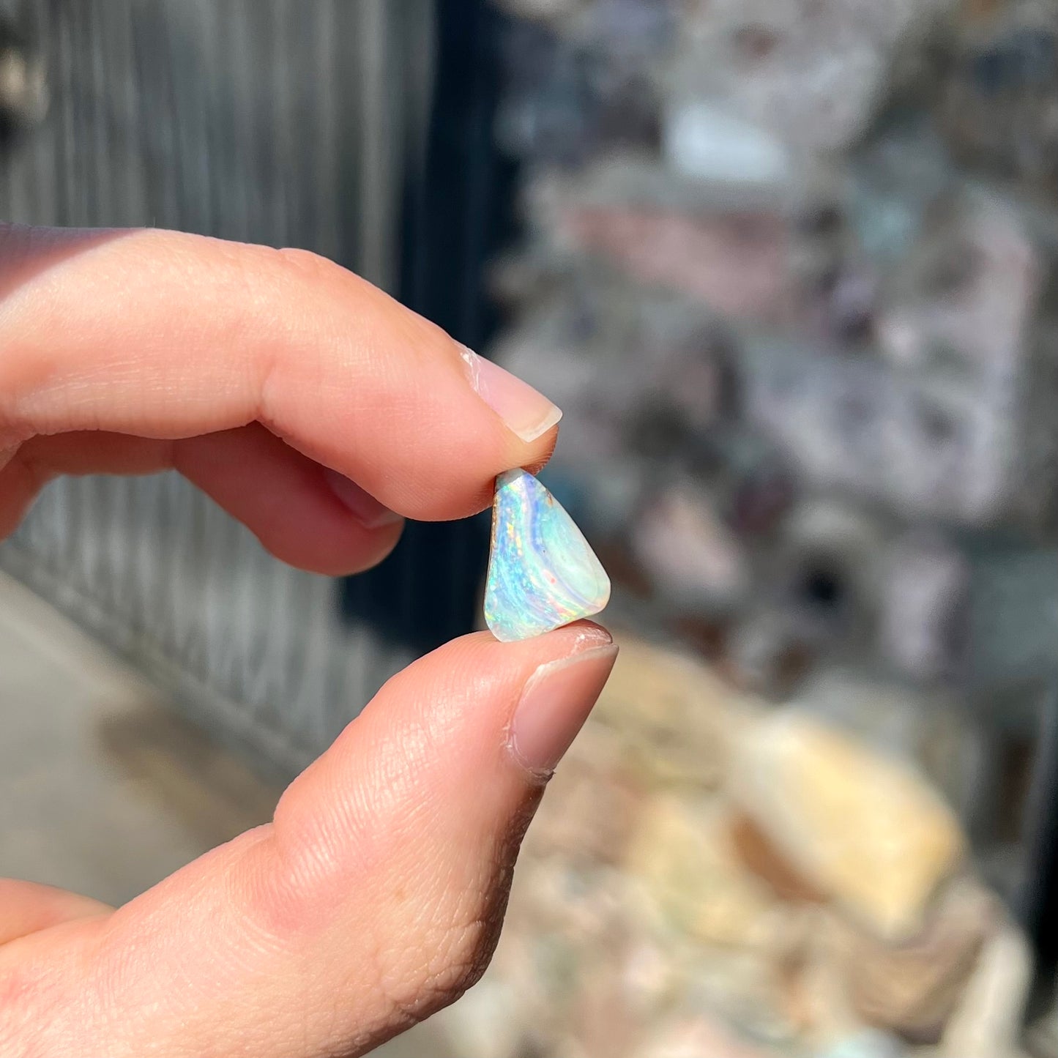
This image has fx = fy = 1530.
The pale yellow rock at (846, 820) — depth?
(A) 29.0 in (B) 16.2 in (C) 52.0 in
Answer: (A) 29.0 in
